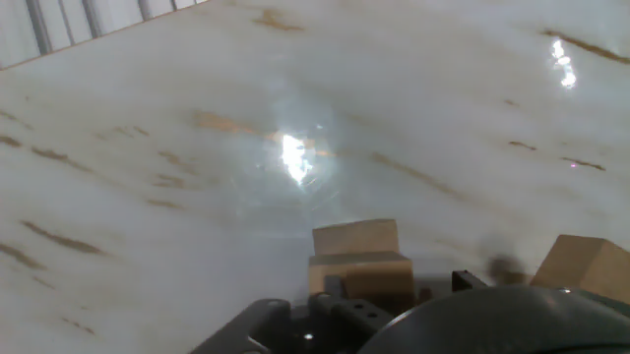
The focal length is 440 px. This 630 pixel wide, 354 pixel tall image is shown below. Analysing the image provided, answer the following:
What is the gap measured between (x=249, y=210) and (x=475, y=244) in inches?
7.36

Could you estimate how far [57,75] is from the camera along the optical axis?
1.217 feet

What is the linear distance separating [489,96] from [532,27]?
70 mm

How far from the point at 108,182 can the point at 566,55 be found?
0.393 meters

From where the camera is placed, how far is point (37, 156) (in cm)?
36.6

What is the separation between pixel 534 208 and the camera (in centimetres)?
36.6

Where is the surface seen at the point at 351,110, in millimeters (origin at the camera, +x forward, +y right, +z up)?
(370, 25, 57)

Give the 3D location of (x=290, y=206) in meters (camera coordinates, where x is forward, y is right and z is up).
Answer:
(0.365, -0.025, -0.022)

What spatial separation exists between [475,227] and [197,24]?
286mm

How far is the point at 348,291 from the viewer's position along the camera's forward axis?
0.234m

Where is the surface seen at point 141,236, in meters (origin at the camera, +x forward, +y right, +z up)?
(0.362, -0.146, -0.047)

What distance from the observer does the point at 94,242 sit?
362mm

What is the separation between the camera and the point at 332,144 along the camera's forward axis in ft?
1.209

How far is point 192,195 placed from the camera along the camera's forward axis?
0.365 metres

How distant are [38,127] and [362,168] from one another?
10.58 inches

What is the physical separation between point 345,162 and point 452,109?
0.100 meters

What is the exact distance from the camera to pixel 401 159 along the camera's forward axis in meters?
0.368

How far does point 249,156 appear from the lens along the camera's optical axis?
1.205 feet
